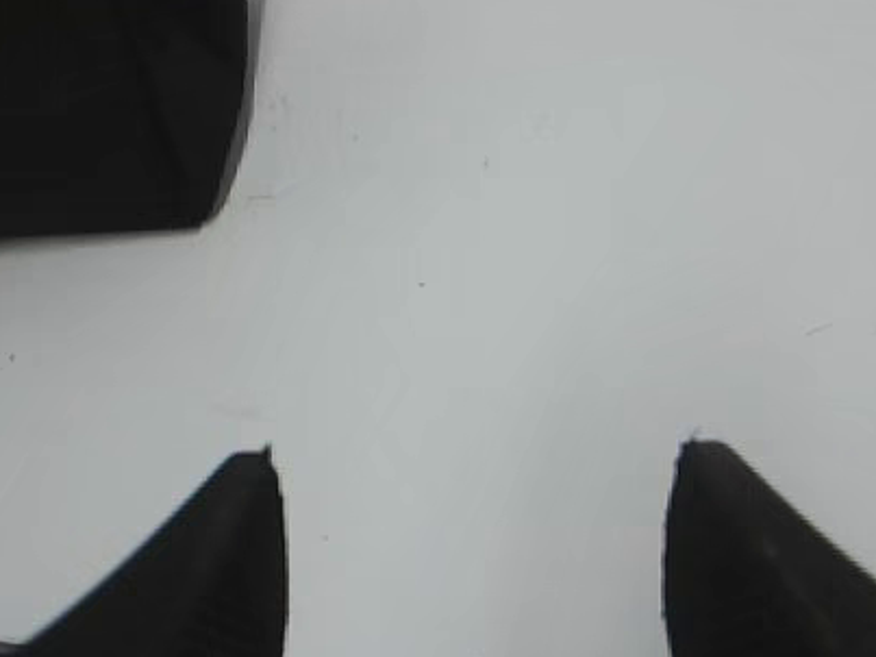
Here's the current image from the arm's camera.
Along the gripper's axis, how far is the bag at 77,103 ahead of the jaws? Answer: 27.4 centimeters
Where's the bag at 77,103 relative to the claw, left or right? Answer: left
